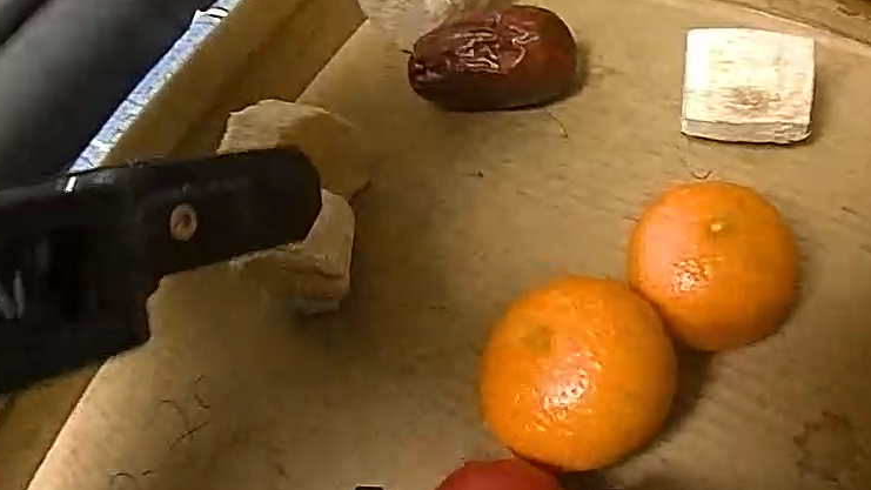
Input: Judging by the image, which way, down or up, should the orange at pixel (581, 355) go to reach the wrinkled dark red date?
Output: up
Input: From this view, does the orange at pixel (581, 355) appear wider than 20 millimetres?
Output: yes
